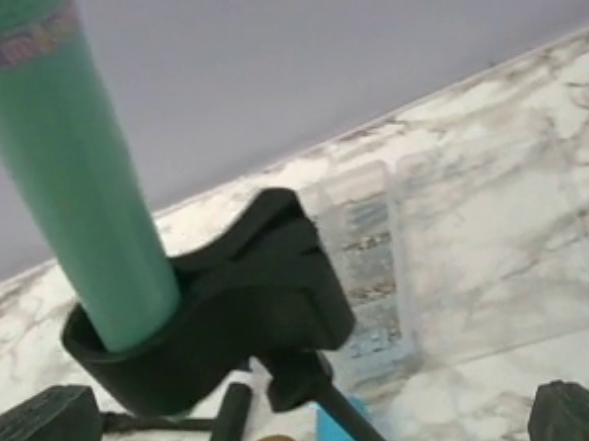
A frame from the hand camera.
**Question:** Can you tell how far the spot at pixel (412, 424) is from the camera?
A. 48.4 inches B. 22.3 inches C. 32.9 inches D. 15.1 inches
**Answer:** B

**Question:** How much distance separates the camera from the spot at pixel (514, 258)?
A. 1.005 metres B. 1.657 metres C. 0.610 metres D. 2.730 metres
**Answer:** C

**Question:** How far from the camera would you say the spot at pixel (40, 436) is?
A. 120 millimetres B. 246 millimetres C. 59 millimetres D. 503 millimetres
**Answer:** A

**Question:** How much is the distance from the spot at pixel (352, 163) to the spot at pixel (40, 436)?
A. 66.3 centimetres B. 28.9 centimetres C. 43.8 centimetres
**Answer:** A

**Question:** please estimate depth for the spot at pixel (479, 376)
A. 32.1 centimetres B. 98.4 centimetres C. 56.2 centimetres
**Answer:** C

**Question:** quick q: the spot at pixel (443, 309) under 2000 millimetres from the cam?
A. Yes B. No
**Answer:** A

